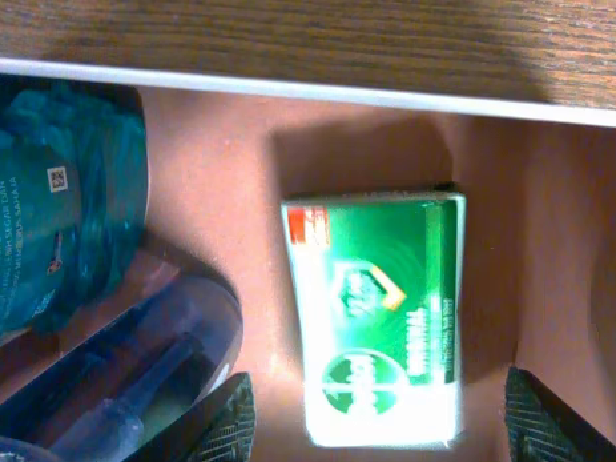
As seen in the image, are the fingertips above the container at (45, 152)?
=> no
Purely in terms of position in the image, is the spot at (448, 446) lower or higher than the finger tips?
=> lower
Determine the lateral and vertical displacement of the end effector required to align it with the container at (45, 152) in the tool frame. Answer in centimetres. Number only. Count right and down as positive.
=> [-9, -4]
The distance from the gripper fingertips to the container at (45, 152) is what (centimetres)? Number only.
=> 11
